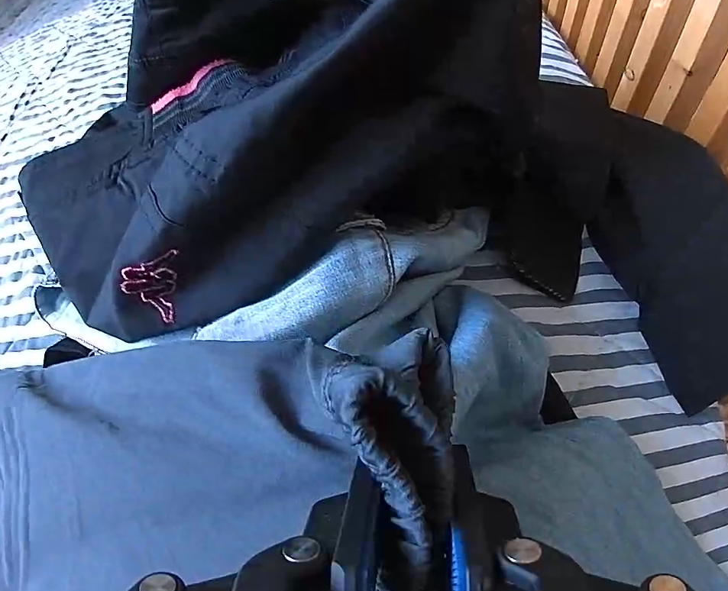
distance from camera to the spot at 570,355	10 inches
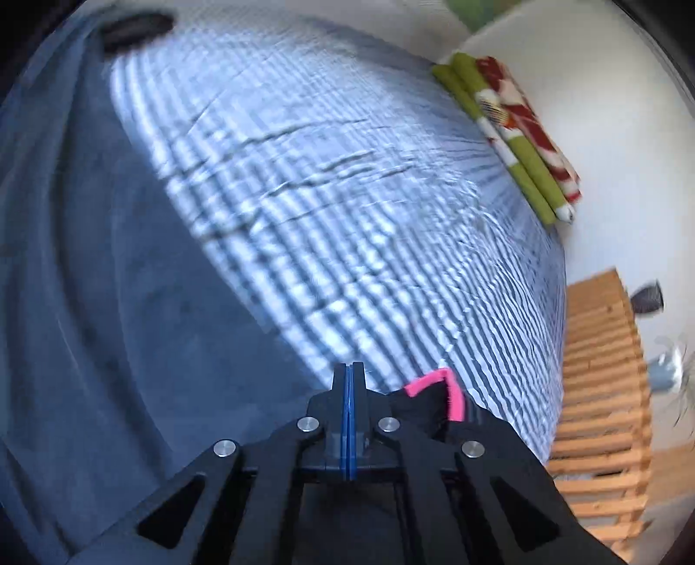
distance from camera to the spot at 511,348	15 inches
